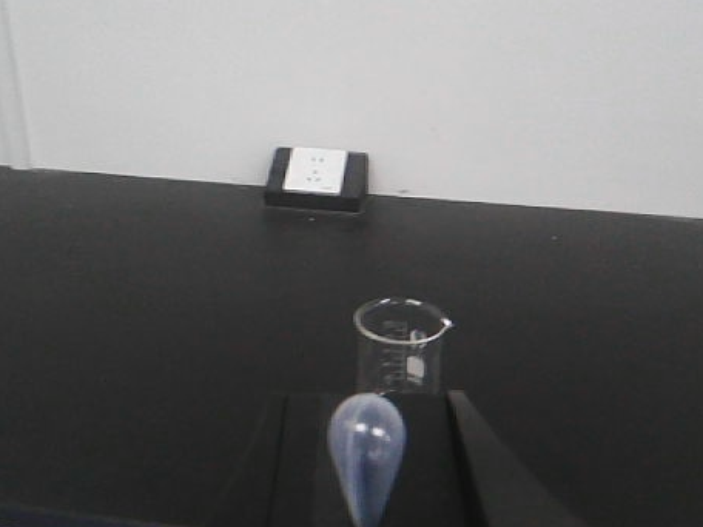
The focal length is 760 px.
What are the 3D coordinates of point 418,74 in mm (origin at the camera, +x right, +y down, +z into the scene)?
(98, -278, 1110)

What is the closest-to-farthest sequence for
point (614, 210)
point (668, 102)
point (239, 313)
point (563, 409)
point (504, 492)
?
1. point (504, 492)
2. point (563, 409)
3. point (239, 313)
4. point (668, 102)
5. point (614, 210)

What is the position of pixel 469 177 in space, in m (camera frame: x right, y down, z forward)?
(0.182, -0.132, 1.165)

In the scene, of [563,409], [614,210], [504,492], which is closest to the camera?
[504,492]

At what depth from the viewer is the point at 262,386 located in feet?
2.328

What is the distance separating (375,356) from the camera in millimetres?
609

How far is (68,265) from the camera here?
94.3 centimetres

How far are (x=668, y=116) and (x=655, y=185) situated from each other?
0.105 m

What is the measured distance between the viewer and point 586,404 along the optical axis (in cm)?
69.4

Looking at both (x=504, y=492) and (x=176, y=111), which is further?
(x=176, y=111)

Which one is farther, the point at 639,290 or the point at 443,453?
the point at 639,290

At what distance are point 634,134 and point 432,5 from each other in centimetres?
34.6

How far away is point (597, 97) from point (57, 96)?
0.831 m

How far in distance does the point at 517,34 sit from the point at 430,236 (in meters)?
0.311

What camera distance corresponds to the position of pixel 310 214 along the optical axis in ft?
3.659

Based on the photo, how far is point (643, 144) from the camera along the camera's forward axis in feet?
3.604

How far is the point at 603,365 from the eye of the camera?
0.753 m

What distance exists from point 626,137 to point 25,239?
0.846m

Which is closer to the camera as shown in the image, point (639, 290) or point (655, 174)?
point (639, 290)

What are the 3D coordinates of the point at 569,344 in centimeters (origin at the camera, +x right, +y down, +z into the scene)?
(22.6, 8.4, 78.9)

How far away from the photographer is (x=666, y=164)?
110.5 centimetres

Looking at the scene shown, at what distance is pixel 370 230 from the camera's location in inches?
41.91

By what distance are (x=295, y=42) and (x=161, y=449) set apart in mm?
691
